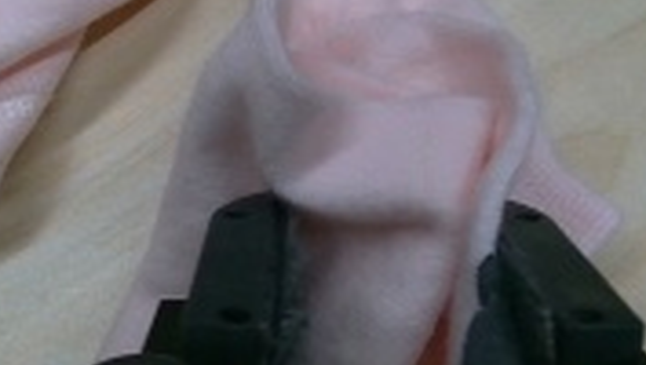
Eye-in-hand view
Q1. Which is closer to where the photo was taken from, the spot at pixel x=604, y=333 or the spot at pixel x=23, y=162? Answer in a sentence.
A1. The spot at pixel x=604, y=333 is in front.

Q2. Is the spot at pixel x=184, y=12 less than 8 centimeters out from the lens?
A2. nope

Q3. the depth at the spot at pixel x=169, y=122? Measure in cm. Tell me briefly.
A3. 13.2 centimeters from the camera.

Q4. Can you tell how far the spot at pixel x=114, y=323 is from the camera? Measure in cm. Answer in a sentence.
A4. The camera is 11.8 centimeters from the spot at pixel x=114, y=323.

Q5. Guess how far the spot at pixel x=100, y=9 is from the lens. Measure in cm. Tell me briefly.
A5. Close to 12.5 centimeters.

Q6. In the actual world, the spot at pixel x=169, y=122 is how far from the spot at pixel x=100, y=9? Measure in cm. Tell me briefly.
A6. Around 2.1 centimeters.

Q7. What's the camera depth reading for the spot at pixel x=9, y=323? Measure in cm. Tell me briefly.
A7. Close to 12.0 centimeters.

